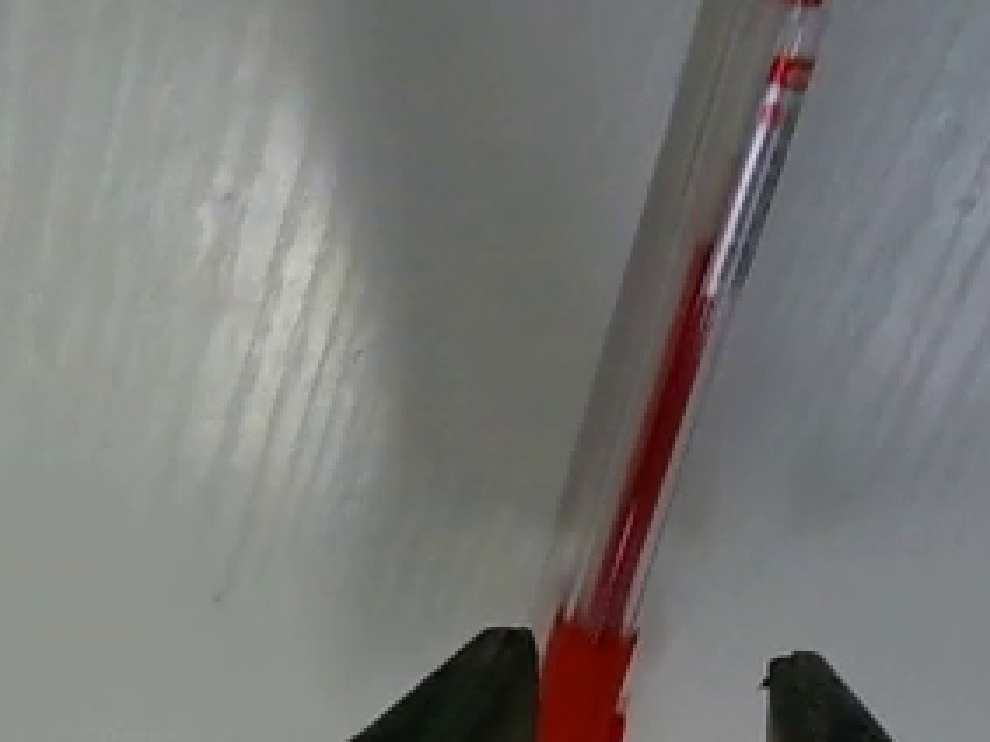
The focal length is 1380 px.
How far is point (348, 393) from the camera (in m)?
0.153
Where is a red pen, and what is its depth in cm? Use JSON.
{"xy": [743, 92], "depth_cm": 14.0}
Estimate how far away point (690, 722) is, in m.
0.184
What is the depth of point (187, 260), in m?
0.144
